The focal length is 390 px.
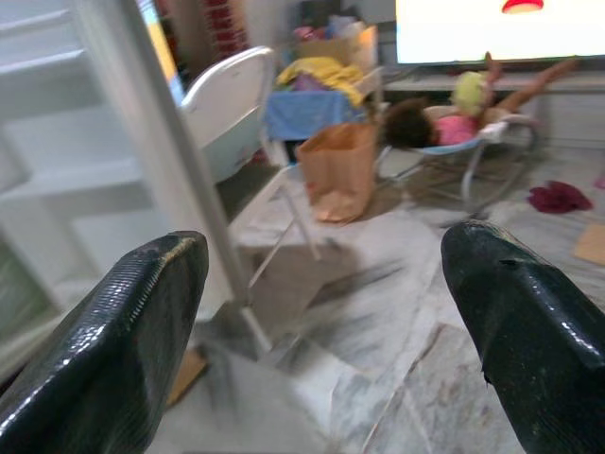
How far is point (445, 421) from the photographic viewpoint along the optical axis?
2.755 feet

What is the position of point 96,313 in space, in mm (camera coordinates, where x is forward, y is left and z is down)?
(61, 33, 14)

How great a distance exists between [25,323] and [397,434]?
0.923 metres

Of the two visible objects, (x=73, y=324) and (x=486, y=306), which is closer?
(x=73, y=324)

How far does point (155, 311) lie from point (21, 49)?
69.1cm

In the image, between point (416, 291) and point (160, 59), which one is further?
point (416, 291)

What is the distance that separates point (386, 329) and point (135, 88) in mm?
837

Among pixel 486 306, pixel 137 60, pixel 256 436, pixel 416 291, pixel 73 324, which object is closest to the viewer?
pixel 73 324

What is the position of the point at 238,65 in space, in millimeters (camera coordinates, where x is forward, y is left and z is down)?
(852, 151, -360)

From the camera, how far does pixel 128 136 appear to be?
58.1cm

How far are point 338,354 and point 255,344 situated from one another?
0.240 metres

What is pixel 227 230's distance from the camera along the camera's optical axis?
79.1 centimetres

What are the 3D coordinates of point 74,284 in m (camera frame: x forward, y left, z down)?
(0.836, 0.507, 0.123)

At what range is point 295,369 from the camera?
39.21 inches

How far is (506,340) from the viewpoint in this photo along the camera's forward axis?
0.240 feet

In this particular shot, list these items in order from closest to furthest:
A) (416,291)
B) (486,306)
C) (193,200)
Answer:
(486,306), (193,200), (416,291)

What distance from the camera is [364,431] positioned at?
84.7 cm

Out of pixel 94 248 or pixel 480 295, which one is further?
pixel 94 248

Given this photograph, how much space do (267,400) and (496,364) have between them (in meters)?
0.955

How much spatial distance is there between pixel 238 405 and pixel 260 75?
0.823 m

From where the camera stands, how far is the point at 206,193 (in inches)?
28.15

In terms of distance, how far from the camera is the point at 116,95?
543mm

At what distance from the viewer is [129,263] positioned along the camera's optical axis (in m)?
0.072
